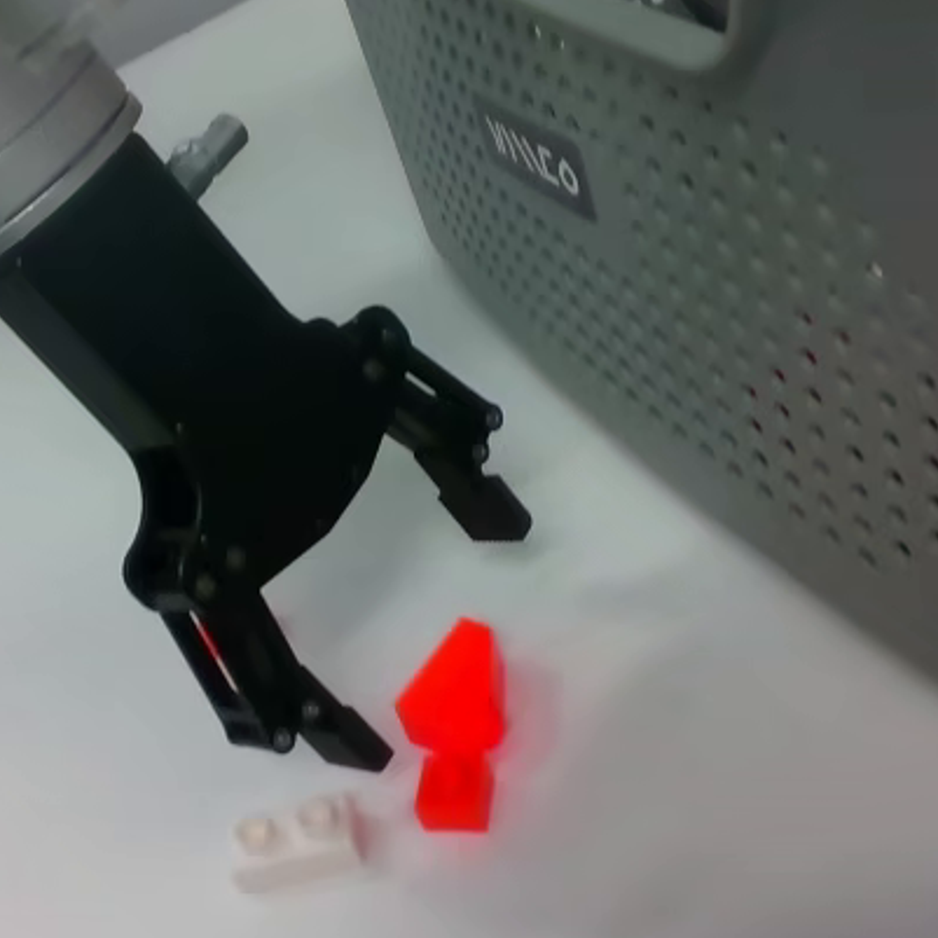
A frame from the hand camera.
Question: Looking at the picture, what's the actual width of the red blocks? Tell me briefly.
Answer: Approximately 1.0 inches.

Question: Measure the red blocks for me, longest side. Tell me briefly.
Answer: It measures roughly 2.0 inches.

